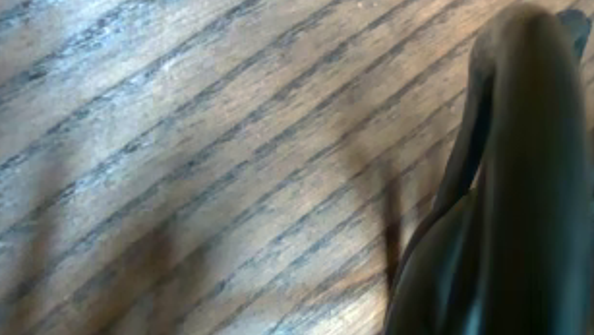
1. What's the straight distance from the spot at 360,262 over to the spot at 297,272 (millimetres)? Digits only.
14
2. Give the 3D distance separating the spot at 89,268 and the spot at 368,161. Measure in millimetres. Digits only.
52
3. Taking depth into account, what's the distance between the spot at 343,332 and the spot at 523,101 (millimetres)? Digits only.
79
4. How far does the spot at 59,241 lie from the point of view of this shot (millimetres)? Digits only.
97
